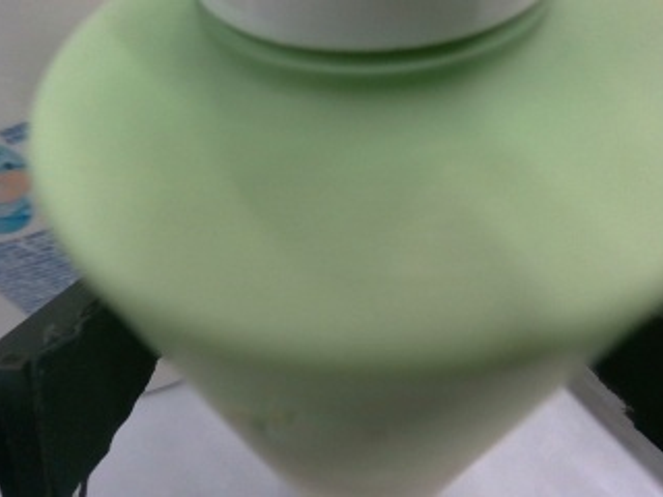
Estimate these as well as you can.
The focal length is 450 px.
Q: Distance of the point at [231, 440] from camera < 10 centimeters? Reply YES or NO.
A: NO
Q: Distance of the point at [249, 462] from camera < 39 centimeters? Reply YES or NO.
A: YES
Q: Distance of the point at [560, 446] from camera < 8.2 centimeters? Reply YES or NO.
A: NO
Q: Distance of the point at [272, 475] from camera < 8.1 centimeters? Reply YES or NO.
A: NO
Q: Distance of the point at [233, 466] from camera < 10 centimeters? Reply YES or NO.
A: NO
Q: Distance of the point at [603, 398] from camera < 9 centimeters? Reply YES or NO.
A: NO
